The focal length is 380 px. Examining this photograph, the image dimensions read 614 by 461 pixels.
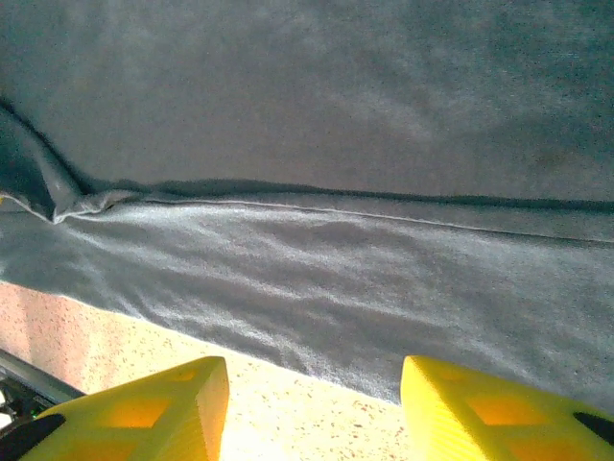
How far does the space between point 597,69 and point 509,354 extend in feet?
0.384

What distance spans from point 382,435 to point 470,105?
0.596ft

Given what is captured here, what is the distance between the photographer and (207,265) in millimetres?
241

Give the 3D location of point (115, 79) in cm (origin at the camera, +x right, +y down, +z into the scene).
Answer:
(-12.0, -9.6, 23.1)

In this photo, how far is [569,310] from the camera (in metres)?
0.150

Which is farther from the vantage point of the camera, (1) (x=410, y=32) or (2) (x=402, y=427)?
(2) (x=402, y=427)

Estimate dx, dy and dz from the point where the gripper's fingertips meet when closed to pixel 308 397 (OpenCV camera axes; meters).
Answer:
(-0.001, 0.067, 0.141)

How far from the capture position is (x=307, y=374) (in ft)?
0.749

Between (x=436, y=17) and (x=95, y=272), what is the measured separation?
300 mm

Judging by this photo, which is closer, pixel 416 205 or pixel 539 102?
pixel 539 102

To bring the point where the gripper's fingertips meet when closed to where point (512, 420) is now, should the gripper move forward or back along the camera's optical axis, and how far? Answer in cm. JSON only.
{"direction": "back", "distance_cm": 2.5}

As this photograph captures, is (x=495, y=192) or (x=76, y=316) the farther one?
(x=76, y=316)

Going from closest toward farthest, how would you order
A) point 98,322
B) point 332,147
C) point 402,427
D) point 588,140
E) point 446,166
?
point 588,140
point 446,166
point 332,147
point 402,427
point 98,322

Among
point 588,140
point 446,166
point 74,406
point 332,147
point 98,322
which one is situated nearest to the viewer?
point 74,406

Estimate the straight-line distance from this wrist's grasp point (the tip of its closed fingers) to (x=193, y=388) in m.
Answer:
0.032

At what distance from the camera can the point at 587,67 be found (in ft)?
0.409

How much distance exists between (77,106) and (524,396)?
11.71 inches

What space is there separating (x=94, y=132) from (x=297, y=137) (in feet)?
0.525

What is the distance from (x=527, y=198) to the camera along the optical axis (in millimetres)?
145

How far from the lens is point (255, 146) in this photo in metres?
0.197

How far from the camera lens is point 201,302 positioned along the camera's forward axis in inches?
10.03

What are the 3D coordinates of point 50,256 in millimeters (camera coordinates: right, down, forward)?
(-233, 20, 335)

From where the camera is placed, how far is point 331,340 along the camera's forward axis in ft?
0.697

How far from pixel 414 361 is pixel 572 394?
0.405 feet

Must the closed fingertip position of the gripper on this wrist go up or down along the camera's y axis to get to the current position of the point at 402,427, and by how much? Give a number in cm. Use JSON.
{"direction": "down", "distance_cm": 7.3}

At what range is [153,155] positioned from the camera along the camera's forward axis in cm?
23.5

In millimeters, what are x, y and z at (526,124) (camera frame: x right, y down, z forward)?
(81, -41, 138)
